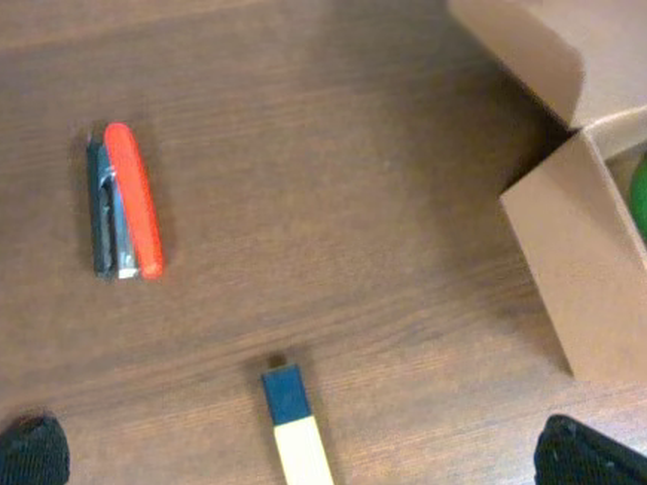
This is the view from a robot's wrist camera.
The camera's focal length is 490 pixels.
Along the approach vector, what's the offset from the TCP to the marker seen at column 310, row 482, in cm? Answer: 13.4 cm
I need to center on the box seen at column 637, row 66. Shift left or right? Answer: right
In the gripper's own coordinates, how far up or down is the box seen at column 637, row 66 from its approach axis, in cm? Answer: up 5.7 cm
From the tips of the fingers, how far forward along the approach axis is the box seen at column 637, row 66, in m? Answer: 0.206 m
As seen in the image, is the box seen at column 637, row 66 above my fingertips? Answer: yes
